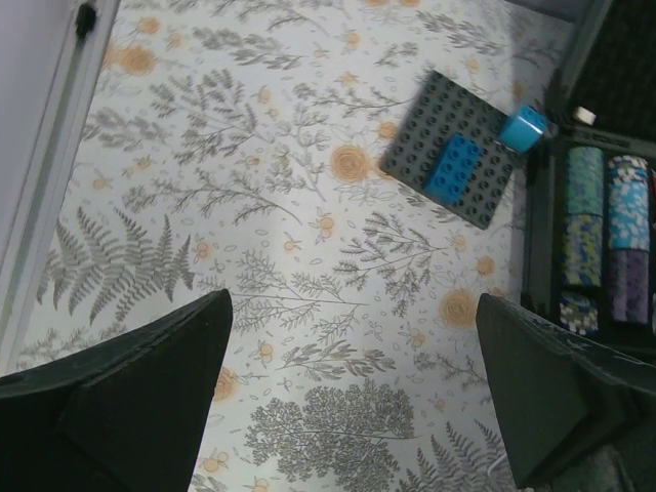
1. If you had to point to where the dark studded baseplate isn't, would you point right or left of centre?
left
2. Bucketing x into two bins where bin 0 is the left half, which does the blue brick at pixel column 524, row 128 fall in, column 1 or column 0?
column 1
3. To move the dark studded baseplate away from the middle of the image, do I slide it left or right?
right
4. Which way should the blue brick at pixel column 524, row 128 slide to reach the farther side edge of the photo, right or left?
left
